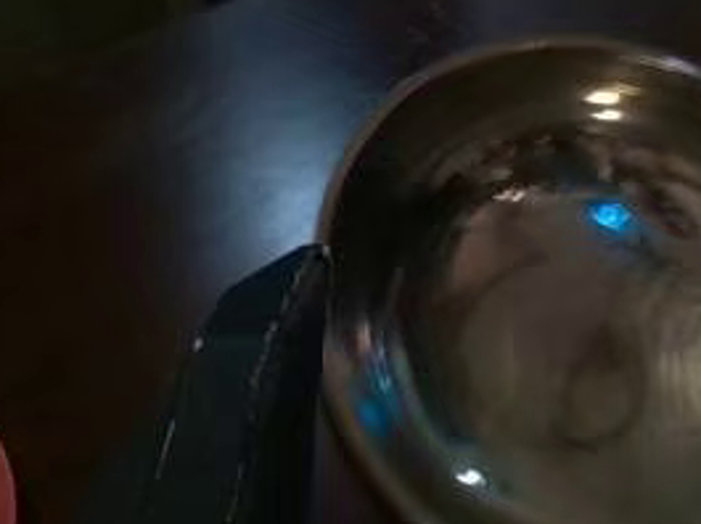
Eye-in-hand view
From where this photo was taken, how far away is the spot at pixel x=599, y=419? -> Roughly 341 mm from the viewpoint.
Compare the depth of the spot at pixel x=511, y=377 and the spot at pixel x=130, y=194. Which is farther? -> The spot at pixel x=130, y=194.
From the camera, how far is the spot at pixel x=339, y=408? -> 320 mm, roughly.
